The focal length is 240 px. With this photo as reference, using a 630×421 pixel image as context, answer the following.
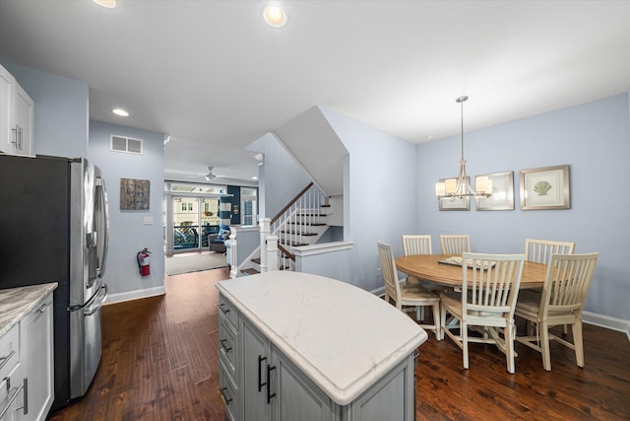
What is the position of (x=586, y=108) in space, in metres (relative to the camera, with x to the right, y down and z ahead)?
(3.28, -1.23, 2.88)

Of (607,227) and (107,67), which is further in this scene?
(607,227)

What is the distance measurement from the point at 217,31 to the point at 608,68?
11.4 ft

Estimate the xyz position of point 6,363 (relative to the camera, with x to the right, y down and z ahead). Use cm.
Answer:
(-141, 69, 108)

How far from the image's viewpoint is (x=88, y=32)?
173 cm

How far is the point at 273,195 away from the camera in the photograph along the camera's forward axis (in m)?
5.38

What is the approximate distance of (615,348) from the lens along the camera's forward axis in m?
2.30

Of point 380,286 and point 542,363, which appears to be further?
point 380,286

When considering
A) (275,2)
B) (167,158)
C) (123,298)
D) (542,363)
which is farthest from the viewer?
(167,158)

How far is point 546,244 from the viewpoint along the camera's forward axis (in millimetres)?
2707

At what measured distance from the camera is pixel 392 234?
407 centimetres

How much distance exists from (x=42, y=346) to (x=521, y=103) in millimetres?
4887

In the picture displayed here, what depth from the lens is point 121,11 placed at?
1.55 meters

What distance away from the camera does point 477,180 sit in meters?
2.62

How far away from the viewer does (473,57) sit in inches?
80.7

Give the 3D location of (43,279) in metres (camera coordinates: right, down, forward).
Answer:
(-1.78, 0.45, 1.56)

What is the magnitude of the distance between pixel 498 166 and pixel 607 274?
175 cm

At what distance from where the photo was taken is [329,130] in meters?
3.23

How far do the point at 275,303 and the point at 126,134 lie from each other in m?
3.84

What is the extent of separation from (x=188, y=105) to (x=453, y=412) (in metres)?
3.84

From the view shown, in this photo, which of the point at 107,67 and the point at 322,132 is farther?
the point at 322,132

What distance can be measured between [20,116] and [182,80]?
1248mm

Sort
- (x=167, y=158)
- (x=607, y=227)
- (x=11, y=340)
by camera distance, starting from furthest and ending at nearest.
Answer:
(x=167, y=158), (x=607, y=227), (x=11, y=340)
